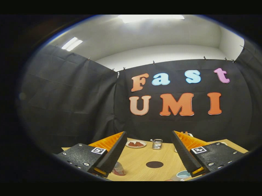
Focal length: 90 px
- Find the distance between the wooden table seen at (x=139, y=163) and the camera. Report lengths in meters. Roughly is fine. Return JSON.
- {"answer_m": 0.49}
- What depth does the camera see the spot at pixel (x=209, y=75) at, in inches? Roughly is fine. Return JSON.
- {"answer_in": 28}
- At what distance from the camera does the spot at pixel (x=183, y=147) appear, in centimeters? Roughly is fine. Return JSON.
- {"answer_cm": 7}
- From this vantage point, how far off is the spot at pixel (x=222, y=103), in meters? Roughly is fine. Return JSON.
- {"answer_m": 0.55}
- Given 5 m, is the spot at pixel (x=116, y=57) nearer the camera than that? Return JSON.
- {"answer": true}
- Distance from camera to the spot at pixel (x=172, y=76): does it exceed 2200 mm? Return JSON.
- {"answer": false}
